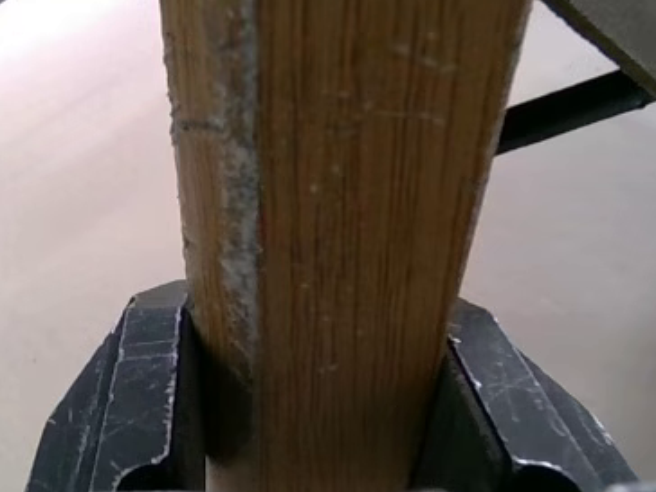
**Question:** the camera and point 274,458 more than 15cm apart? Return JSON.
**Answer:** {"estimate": false}

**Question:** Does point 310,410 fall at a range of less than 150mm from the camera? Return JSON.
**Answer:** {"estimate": true}

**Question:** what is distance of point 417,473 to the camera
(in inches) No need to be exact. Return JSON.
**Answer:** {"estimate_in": 3}

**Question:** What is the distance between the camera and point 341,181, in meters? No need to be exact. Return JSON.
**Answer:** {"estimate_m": 0.06}

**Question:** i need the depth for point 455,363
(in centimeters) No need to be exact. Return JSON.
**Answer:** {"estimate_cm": 8}

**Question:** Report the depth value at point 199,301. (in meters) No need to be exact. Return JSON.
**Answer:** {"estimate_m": 0.07}

